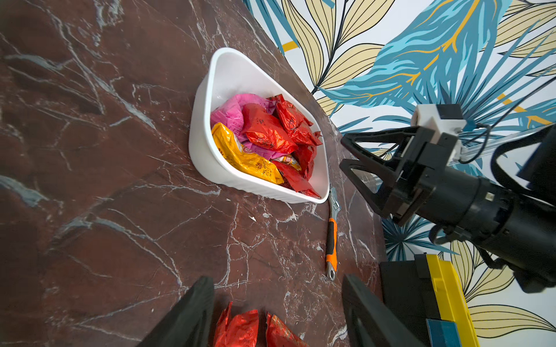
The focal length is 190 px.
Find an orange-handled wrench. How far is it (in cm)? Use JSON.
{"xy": [331, 240], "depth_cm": 41.4}
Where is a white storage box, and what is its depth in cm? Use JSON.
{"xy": [204, 144], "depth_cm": 19.3}
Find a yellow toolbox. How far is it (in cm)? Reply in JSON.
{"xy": [445, 294], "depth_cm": 47.8}
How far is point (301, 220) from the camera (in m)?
0.371
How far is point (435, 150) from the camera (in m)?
0.183
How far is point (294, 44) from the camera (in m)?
0.506
